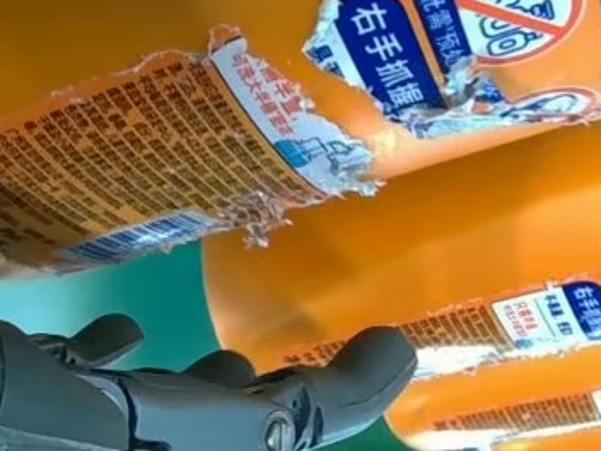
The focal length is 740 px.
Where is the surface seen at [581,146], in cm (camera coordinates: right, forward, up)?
(6.4, 17.6, 1.9)

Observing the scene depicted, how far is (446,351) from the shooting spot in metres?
0.214

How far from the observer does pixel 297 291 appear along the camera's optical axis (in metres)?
0.199

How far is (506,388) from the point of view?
0.286m

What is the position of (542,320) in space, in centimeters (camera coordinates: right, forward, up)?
(6.2, 19.9, -2.5)

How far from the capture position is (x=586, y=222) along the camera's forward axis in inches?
7.02

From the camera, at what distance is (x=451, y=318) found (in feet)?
0.650

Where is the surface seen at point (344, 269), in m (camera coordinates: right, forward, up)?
(0.011, 0.194, -0.011)

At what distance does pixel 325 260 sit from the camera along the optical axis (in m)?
0.196

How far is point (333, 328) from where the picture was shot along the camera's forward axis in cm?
20.4

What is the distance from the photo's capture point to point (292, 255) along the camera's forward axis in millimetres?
198

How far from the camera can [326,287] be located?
19.7 centimetres
